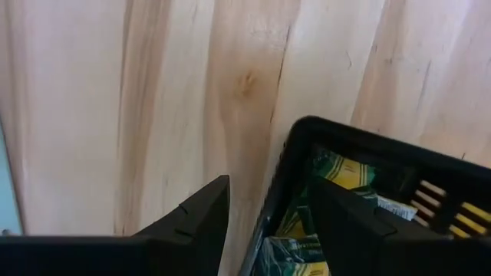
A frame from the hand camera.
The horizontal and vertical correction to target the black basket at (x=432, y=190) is 4 inches to the right and 1 inch down.
